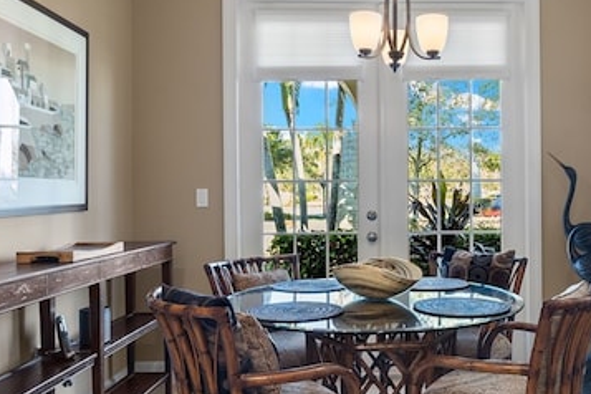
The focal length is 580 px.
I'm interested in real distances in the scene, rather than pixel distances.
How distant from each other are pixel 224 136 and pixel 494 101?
1841 millimetres

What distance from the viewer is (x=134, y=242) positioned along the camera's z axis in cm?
378

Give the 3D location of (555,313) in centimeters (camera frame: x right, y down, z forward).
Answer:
(81, 36, 172)

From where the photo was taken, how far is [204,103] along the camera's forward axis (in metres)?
3.98

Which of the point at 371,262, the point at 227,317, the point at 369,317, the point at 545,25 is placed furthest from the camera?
the point at 545,25

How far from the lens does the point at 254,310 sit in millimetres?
2322

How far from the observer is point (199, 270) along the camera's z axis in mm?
3960

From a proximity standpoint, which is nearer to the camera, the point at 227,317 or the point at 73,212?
the point at 227,317

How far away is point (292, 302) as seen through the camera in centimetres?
243

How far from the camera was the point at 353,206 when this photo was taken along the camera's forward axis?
13.0 ft

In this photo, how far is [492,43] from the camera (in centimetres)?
385

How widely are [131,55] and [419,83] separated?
191cm

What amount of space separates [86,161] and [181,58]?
3.34ft

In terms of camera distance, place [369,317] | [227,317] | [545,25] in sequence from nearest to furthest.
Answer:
[227,317], [369,317], [545,25]

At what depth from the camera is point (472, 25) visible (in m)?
3.86

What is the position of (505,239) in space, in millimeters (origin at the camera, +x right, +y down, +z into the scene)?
(1453, 292, 3874)

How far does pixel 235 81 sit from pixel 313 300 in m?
1.97

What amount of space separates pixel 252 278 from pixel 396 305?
0.94 meters

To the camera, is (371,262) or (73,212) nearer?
(371,262)

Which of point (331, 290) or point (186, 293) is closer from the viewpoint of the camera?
point (186, 293)

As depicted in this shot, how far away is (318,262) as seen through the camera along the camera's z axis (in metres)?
4.00

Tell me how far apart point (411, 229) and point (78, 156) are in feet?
6.78

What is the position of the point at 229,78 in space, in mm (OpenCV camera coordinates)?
(-420, -780, 3948)
